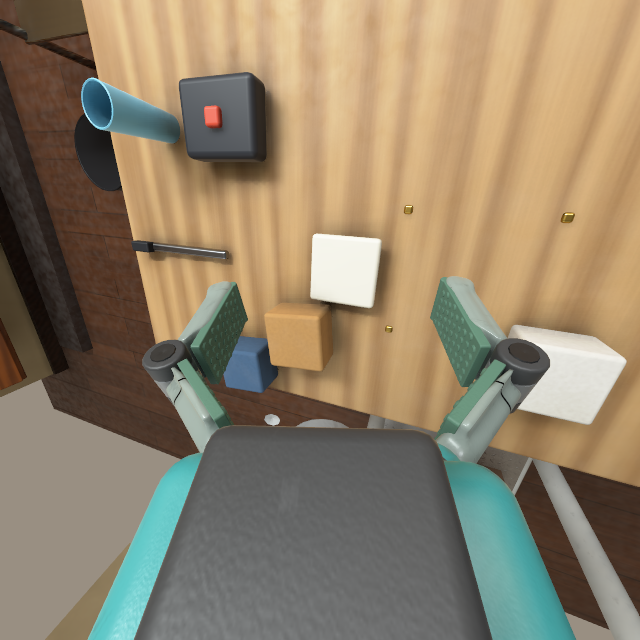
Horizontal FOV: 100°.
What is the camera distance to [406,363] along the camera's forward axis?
373 millimetres

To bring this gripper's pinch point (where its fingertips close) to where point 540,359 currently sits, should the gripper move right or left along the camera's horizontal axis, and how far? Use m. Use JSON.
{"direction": "right", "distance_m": 0.061}

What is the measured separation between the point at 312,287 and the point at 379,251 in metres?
0.10

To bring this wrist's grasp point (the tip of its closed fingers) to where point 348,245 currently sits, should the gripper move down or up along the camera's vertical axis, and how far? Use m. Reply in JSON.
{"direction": "up", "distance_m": 0.077}

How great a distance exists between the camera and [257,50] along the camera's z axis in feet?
0.98

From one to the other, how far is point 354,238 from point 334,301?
0.08 meters

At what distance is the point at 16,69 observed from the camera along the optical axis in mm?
1359

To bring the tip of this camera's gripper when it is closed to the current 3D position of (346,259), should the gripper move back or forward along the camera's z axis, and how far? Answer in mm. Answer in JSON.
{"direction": "forward", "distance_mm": 187}

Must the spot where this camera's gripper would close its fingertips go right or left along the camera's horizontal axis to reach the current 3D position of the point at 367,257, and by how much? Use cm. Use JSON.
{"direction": "right", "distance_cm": 4.8}

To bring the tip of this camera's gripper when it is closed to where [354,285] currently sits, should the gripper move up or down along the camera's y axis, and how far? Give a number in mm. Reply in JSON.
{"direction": "up", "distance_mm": 32}

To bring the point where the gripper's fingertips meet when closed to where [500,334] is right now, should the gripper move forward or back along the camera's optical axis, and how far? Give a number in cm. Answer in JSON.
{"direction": "back", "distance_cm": 4.2}

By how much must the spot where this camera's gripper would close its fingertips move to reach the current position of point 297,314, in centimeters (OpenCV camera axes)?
(-3.7, 0.4, 20.8)

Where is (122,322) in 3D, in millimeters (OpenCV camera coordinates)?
(-1329, 17, 1803)

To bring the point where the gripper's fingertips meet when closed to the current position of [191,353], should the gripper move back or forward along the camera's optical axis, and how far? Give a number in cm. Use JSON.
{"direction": "back", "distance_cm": 2.9}

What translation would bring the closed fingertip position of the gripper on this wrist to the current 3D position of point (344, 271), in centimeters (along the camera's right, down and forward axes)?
(2.2, -4.9, 19.3)

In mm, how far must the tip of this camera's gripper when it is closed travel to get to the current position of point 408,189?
229

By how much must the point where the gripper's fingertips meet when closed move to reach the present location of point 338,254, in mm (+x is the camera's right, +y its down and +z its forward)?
(14, -68, 188)

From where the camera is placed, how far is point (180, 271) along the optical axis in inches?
17.60

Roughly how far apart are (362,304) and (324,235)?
96 millimetres

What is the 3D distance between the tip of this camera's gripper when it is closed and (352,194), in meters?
0.23
